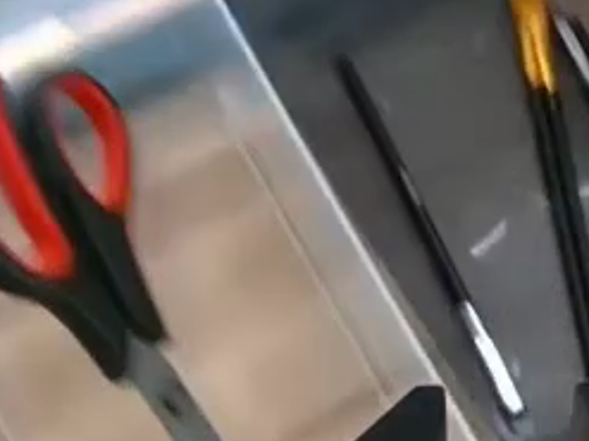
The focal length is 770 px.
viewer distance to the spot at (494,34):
11.9 inches
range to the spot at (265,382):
10.8 inches
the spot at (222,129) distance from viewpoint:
11.6 inches
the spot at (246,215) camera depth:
11.3 inches
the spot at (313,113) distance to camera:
11.6 inches
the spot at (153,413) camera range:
10.5 inches
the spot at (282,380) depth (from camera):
10.8 inches
